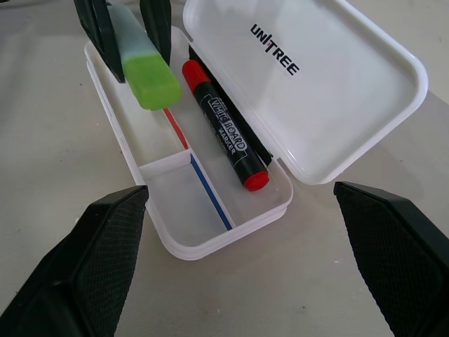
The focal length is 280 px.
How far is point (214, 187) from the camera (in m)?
0.172
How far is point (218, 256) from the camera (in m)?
0.151
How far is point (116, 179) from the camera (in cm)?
17.1
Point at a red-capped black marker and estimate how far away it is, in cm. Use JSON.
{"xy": [251, 172], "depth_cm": 16.2}
